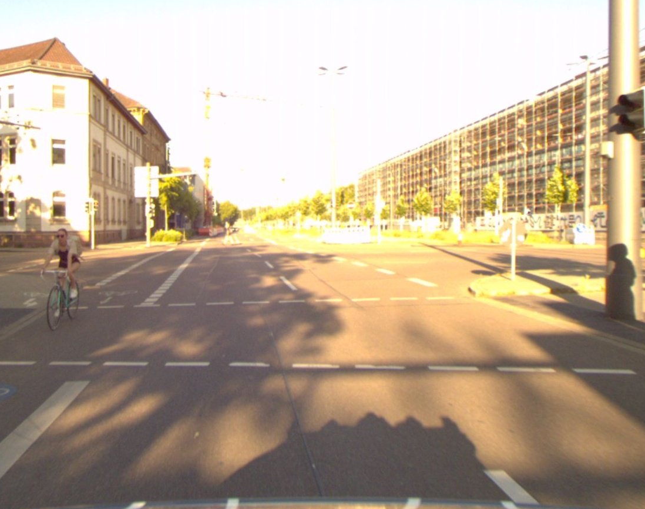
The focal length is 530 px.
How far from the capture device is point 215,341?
7.60 m

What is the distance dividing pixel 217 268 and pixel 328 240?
20492mm

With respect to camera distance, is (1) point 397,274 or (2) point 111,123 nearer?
(1) point 397,274

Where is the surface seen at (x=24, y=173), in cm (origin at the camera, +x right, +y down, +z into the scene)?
(-2021, -542, 3297)

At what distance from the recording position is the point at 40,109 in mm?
32707

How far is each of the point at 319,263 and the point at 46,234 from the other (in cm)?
2253

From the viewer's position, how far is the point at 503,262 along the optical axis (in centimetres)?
2032

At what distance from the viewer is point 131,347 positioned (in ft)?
23.7

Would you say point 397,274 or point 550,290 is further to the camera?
point 397,274

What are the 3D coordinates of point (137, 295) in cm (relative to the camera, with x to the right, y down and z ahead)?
(-460, 101, 1253)

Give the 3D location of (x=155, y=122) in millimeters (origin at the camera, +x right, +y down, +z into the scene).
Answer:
(-21412, -16671, 64132)

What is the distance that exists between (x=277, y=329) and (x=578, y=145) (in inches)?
3041

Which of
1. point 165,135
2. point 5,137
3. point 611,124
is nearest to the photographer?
point 611,124

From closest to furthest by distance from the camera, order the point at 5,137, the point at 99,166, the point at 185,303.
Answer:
1. the point at 185,303
2. the point at 5,137
3. the point at 99,166

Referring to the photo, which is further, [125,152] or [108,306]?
[125,152]

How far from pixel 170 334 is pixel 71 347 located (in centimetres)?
148

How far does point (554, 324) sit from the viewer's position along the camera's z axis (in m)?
8.82

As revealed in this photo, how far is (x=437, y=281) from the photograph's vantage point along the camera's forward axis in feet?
47.6

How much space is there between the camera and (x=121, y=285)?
1416 centimetres

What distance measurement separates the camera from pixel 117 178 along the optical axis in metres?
44.3

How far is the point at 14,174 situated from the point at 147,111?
27314 mm

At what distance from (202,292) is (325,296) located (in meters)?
3.12

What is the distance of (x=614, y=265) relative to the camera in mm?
8299
